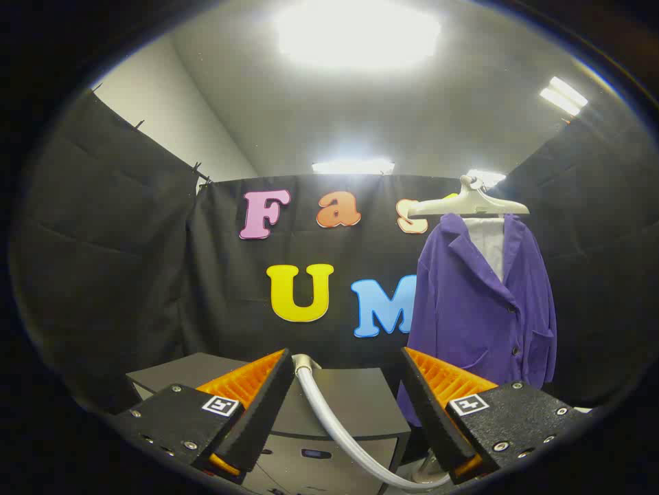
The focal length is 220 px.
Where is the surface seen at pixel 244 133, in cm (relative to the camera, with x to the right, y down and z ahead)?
(-93.9, -141.7, 202.9)

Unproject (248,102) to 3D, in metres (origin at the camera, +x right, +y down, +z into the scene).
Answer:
(-0.773, -1.536, 1.562)

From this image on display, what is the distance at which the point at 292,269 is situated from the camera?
1047 millimetres

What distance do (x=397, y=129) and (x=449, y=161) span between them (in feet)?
3.472

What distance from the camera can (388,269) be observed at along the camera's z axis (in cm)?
101.8

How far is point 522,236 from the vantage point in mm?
412

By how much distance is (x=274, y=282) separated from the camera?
3.324ft

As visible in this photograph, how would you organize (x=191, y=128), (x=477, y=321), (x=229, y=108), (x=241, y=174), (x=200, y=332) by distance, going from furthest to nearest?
(x=241, y=174), (x=229, y=108), (x=191, y=128), (x=200, y=332), (x=477, y=321)

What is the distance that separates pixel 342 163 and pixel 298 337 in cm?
263.3

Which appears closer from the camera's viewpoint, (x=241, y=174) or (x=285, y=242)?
(x=285, y=242)

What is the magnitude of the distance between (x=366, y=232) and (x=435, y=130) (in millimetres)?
1978

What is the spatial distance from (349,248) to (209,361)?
82.5 centimetres

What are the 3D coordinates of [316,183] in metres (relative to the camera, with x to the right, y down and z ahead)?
(-0.080, -0.414, 1.233)

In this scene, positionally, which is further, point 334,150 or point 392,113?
point 334,150

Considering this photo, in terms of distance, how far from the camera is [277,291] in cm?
99.8

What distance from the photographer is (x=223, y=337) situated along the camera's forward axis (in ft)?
2.772

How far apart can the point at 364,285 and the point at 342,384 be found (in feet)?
2.110

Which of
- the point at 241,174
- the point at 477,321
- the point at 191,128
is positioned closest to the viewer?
the point at 477,321

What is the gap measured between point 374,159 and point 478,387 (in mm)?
3055

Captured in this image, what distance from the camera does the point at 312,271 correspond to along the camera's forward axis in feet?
3.428

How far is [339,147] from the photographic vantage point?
2.475 m

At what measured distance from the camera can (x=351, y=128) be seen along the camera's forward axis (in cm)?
211.8

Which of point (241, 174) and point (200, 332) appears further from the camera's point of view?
point (241, 174)
